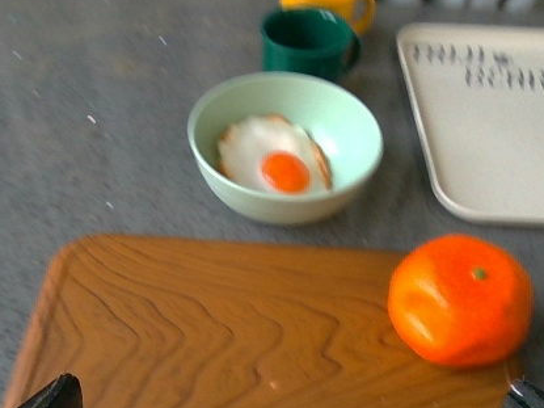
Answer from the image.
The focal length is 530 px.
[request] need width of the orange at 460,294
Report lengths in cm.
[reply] Around 7.3 centimeters across.
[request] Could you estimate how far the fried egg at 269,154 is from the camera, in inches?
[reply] I'd estimate 15.1 inches.
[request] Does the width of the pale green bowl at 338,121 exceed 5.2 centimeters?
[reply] Yes
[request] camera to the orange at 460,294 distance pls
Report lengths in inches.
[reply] 10.5 inches or so.
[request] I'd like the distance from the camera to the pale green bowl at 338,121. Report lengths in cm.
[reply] 39.5 centimeters from the camera.
